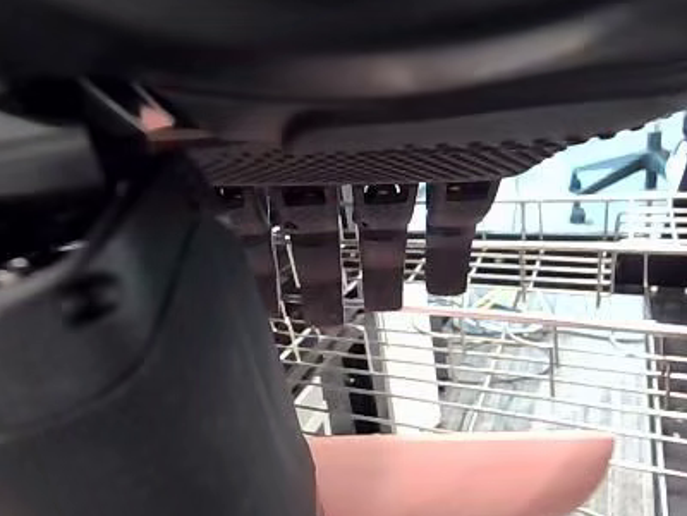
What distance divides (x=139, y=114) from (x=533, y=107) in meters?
0.05

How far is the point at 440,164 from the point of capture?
89 mm

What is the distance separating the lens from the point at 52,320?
0.05 m

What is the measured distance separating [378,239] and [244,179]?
0.06 metres

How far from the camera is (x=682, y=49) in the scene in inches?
2.07

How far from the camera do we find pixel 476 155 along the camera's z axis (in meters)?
0.08

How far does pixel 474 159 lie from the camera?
0.279 feet

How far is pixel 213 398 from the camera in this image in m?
0.07

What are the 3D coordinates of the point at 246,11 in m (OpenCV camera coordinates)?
(-0.009, -0.023, 0.048)

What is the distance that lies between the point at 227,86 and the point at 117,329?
0.090 feet

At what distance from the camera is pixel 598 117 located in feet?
0.21

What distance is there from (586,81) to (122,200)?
5.3cm

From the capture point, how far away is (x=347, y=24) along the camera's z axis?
4.9cm

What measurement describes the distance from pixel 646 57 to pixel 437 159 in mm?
38

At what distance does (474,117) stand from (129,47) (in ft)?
0.13

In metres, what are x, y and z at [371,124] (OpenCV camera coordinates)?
(0.004, -0.017, 0.063)

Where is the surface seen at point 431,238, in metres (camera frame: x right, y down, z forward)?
(0.025, -0.006, 0.145)

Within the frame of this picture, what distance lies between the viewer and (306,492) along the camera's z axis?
9.1cm
